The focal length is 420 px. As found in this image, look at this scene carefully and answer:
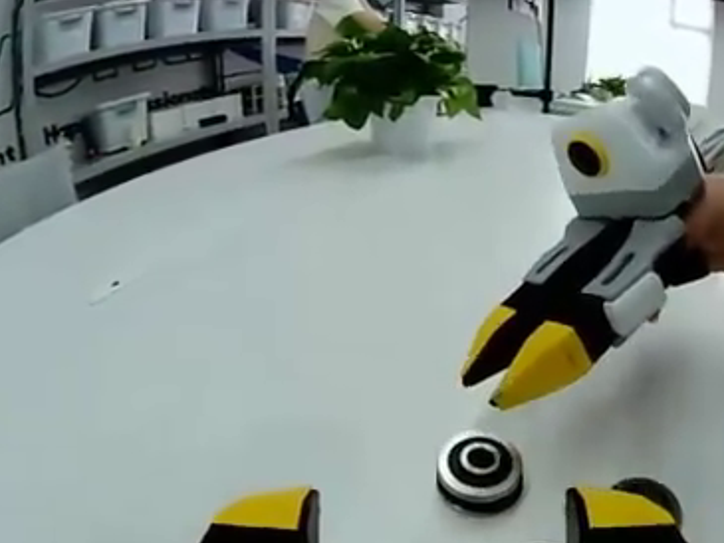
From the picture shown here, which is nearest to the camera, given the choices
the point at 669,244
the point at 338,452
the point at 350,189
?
the point at 669,244

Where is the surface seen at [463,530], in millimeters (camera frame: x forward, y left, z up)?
(165, -42, -121)

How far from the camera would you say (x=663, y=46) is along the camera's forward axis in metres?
3.64

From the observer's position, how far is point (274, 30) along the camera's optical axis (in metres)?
2.21

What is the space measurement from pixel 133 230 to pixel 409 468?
57.4cm

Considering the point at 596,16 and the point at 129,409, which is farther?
the point at 596,16

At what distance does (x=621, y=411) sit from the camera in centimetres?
21.2

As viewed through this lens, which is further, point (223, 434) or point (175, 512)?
point (223, 434)

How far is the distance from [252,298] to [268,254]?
0.09 metres

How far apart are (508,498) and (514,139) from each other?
1038 mm

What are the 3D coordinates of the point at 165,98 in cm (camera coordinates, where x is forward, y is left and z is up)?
(240.1, 135.2, 112.9)

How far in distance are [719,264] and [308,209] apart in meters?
0.50

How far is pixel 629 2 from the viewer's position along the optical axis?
145.19 inches

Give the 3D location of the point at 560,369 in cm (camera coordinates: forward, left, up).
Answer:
(17.5, -9.1, -4.6)

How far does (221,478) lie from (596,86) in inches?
178.14

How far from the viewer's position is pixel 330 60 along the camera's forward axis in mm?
781

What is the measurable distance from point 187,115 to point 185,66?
507 millimetres

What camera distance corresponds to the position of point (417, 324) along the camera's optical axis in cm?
31.8

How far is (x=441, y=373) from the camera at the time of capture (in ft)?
0.87

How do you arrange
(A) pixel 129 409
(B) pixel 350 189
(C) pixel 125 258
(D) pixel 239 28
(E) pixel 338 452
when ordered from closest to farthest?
1. (E) pixel 338 452
2. (A) pixel 129 409
3. (C) pixel 125 258
4. (B) pixel 350 189
5. (D) pixel 239 28

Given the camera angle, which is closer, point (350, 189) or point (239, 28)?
point (350, 189)

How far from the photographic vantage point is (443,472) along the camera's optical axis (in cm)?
17.7

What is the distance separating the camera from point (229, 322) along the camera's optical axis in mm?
343
